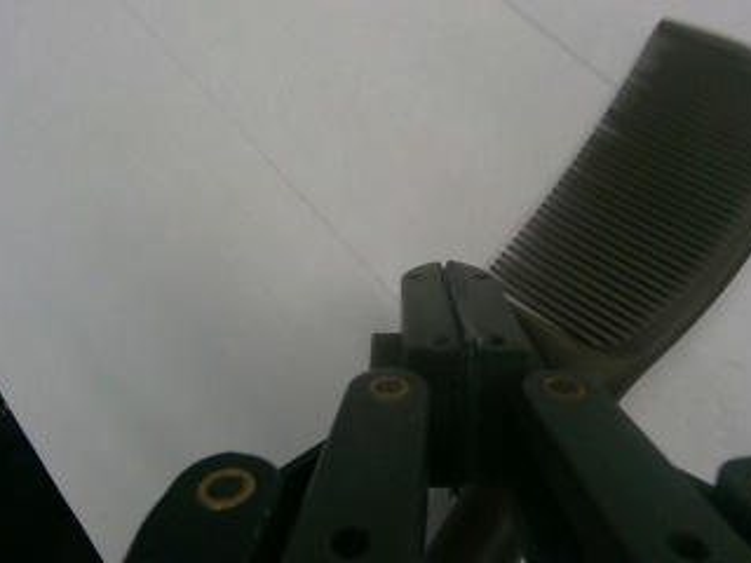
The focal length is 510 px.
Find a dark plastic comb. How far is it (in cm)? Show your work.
Pixel: (653, 186)
Edge pixels: (585, 143), (747, 255)
Size in pixels = √((747 - 585)² + (255 - 143)²) = 197 px
Real size ≈ 5.2 cm
Distance = focal length · real size / size in pixels = 510 · 5.2 / 197 = 13.5 cm
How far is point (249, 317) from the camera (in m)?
0.151
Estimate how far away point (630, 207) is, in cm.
14.0
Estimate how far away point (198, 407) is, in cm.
14.7
